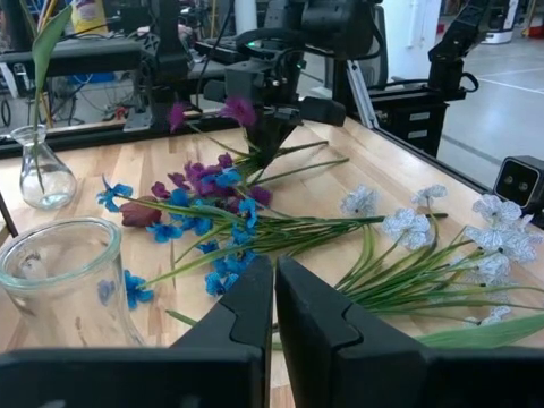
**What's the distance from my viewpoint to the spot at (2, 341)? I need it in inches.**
roughly 11.1 in

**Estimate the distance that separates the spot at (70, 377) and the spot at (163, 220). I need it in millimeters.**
roughly 415 mm

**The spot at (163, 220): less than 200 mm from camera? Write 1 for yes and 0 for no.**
0

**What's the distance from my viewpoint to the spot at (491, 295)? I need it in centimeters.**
roughly 32.0 cm

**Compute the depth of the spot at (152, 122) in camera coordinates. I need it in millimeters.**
roughly 742 mm

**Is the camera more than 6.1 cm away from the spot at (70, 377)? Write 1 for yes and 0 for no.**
0

